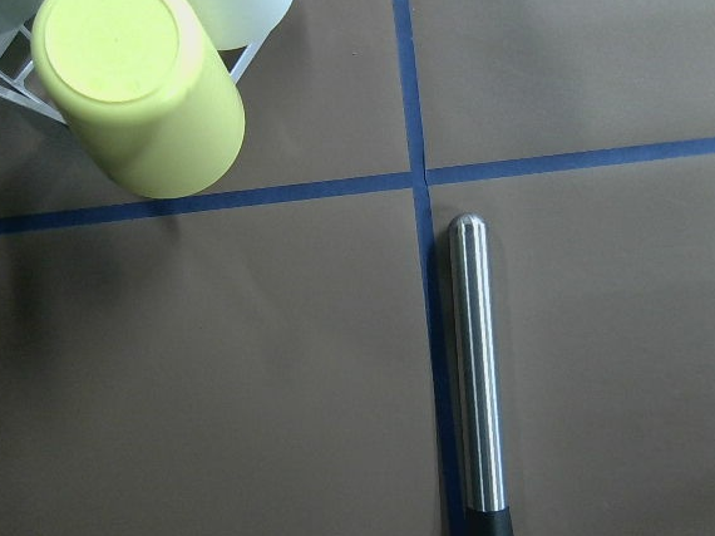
depth at the spot at (467, 75) = 35.2 centimetres
the spot at (13, 365) range from camera = 35.7 centimetres
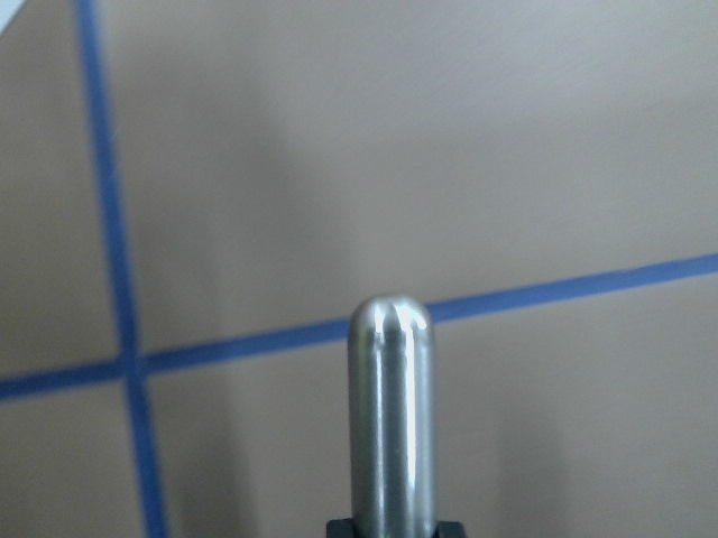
depth at the spot at (380, 354) = 13.4 centimetres
the spot at (414, 42) range from camera = 24.7 centimetres
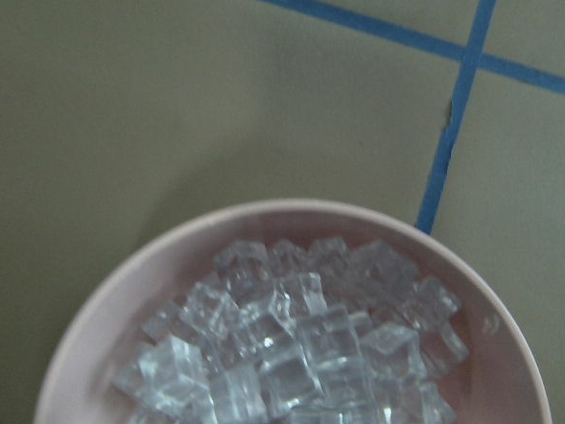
depth at the spot at (95, 101) = 26.4 centimetres
the spot at (179, 205) range from camera = 26.5 centimetres
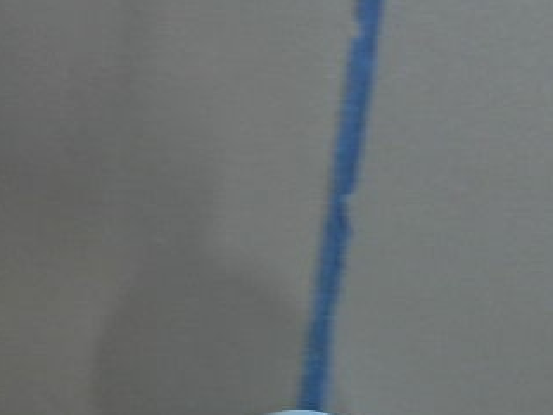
depth at the spot at (301, 317) = 27.6 centimetres
the spot at (116, 306) range from camera = 26.6 centimetres
